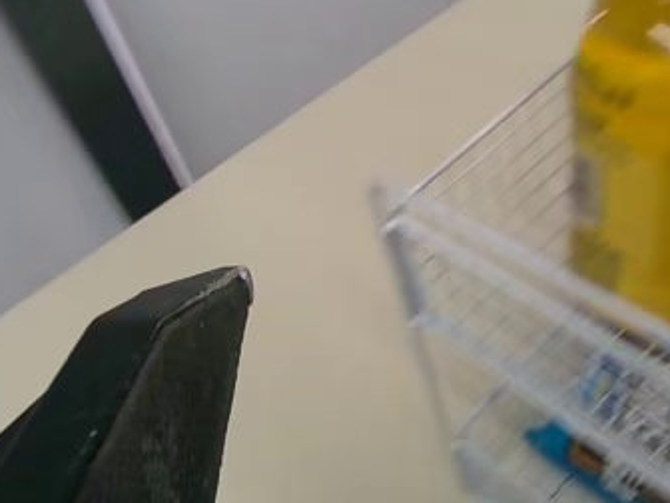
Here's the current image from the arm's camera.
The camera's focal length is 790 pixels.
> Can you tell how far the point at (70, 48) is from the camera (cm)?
It's roughly 67.3 centimeters from the lens.
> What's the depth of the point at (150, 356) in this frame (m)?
Its depth is about 0.075 meters.
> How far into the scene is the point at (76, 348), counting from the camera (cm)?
That's 7.8 centimeters.
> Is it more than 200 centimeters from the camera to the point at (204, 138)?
No.
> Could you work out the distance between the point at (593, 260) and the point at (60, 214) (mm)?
About 605 millimeters, straight-line.
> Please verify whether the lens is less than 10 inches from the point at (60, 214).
No.
